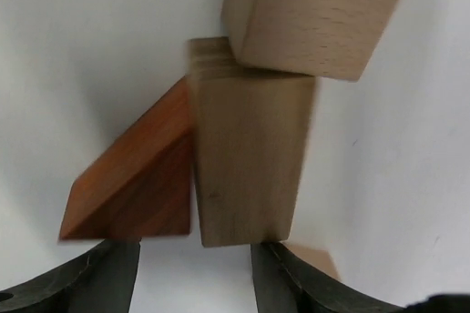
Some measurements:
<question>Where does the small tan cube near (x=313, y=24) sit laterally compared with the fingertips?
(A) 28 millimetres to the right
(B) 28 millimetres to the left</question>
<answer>A</answer>
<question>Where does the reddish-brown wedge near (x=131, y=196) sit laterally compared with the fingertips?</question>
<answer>17 millimetres to the left</answer>
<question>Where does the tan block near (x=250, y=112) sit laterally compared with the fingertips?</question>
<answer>16 millimetres to the right</answer>
